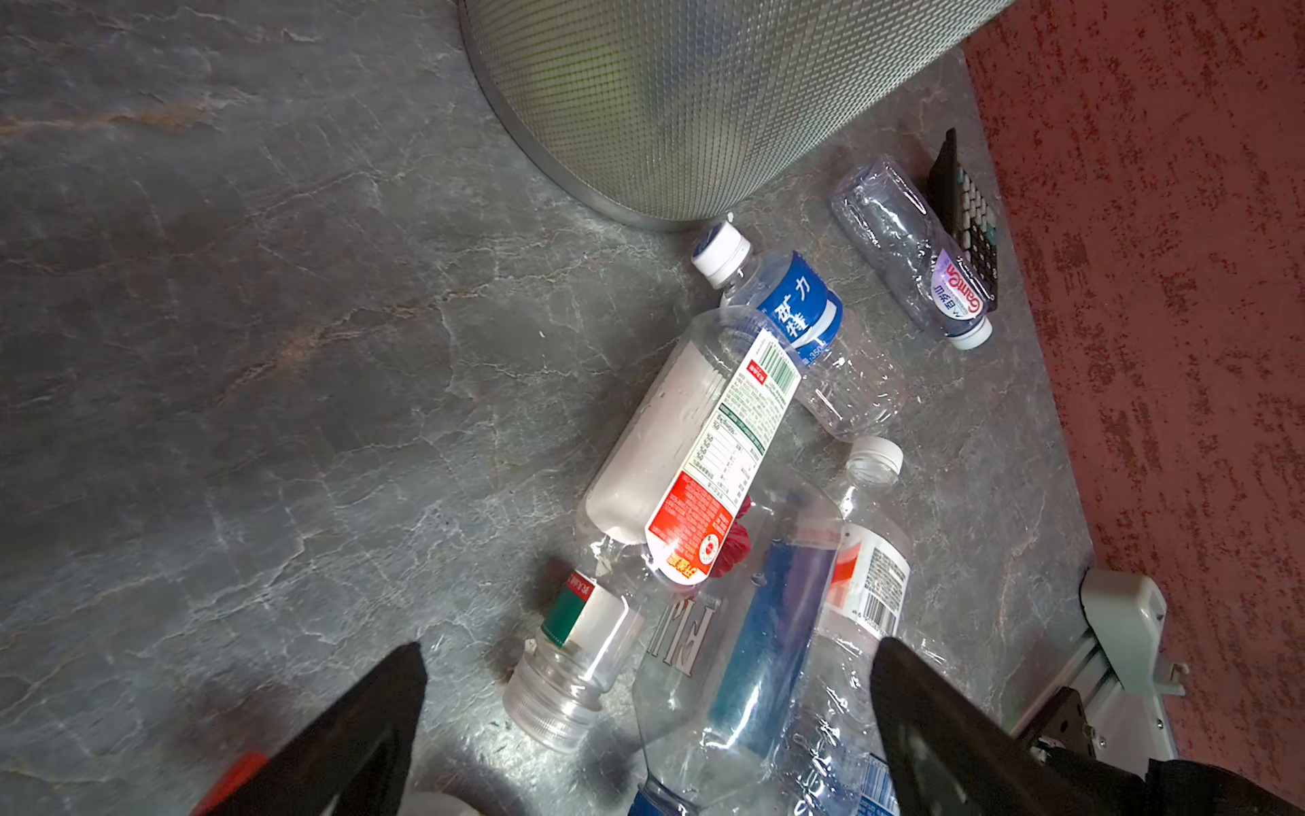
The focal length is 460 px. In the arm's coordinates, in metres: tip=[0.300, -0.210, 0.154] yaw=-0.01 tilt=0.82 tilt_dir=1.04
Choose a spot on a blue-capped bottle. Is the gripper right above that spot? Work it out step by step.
Blue-capped bottle: pixel (849, 392)
Spot straight below the gripper: (497, 583)
Error right in the picture ~ 0.198 m
Error up in the picture ~ 0.099 m
Picture right, in the arm's axes = (cos(yaw), sin(yaw)) = (cos(-0.01), sin(-0.01)) = (1.000, -0.010)
Picture up, in the arm's axes = (-sin(yaw), cos(yaw)) = (0.010, 1.000)
Move = error right * picture right + error up * picture up = 0.198 * (1.000, -0.010) + 0.099 * (0.010, 1.000) = (0.199, 0.097) m
Goal = tip + move = (0.300, -0.210) + (0.199, 0.097) = (0.499, -0.113) m
Distance to move = sqrt(0.199**2 + 0.097**2) = 0.221 m
Lined up (within 0.02 m)? 0.221 >= 0.02, so no
